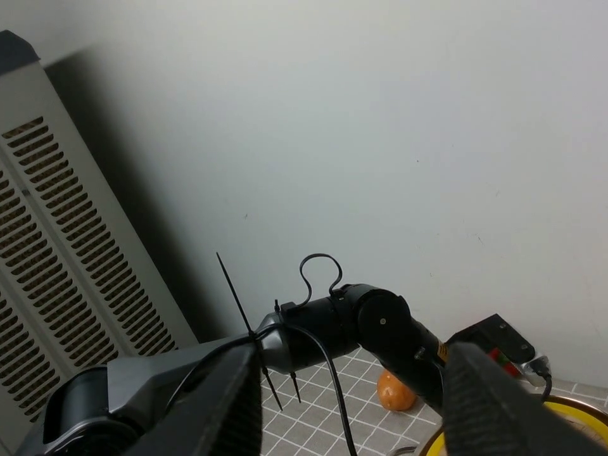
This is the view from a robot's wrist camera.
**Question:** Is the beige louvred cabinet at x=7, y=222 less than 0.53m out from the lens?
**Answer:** No.

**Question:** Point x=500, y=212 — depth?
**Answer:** Maybe 74.0cm.

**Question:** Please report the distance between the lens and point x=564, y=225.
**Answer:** Close to 69.0cm.

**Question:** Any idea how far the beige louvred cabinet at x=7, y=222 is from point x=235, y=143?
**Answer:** My estimate is 47.2cm.

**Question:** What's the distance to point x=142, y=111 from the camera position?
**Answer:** 115.2cm, roughly.

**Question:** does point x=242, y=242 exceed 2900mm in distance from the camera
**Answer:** No.

